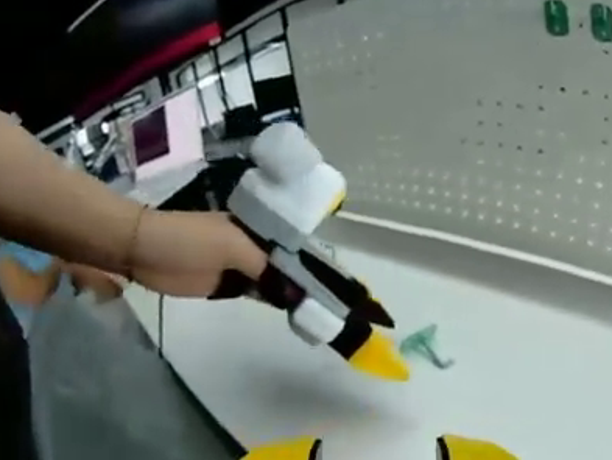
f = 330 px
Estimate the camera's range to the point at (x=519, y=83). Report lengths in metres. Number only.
0.288
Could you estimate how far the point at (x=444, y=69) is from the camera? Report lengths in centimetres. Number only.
35.1
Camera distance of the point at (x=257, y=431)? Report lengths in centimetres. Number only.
25.4
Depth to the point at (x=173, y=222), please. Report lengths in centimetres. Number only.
21.6
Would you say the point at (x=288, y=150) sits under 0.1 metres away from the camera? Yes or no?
no
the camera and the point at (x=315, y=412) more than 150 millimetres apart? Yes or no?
yes
